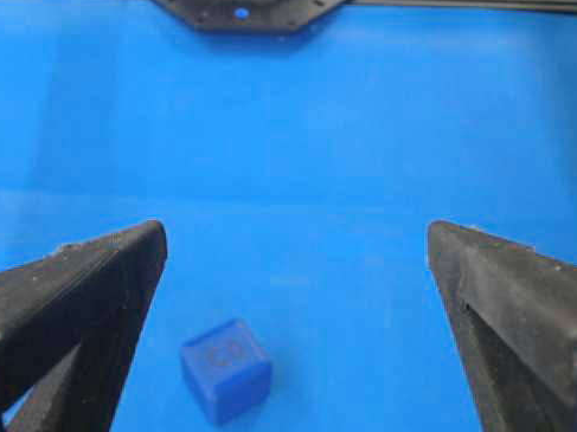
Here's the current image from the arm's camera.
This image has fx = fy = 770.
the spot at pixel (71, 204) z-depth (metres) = 0.54
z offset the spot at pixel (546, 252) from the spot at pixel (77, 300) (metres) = 0.43
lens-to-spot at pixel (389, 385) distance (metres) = 0.47
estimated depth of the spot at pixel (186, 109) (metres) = 0.61
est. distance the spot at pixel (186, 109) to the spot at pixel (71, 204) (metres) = 0.12
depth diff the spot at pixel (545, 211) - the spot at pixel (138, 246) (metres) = 0.42
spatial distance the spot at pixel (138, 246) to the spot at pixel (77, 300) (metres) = 0.03
